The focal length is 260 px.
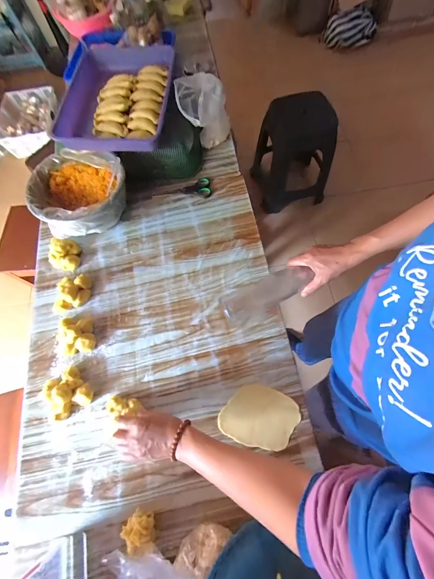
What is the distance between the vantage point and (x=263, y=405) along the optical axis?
528mm

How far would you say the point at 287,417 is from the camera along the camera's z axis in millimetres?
518

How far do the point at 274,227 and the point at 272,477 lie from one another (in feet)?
4.720

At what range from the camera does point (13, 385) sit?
152.9cm

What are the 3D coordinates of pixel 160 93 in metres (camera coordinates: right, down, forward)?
(-0.153, -0.527, 0.704)

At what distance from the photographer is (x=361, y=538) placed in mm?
199

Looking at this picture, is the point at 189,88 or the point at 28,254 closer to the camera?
the point at 189,88

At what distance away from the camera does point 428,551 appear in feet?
0.519

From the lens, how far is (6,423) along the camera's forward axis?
2.547 feet

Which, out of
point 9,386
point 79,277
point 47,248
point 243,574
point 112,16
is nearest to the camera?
point 243,574

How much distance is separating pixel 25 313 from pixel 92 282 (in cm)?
124.4

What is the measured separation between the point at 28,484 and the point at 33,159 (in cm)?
131.1

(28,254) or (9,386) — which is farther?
(9,386)

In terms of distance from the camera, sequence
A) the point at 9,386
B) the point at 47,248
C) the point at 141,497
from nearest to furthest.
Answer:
the point at 141,497 → the point at 47,248 → the point at 9,386

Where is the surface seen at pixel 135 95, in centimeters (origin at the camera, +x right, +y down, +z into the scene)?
(-21.6, -51.7, 69.6)

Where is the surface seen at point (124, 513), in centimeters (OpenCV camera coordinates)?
(-16.9, 41.0, 47.8)

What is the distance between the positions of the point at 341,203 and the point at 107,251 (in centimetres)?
140.5

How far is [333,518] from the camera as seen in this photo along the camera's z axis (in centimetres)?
22.5

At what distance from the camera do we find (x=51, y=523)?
1.579ft

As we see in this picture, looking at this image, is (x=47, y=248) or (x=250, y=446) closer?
(x=250, y=446)

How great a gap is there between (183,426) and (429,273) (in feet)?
1.309

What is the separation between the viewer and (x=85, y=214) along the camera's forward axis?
59.8 cm

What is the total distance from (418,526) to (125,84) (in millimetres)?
953
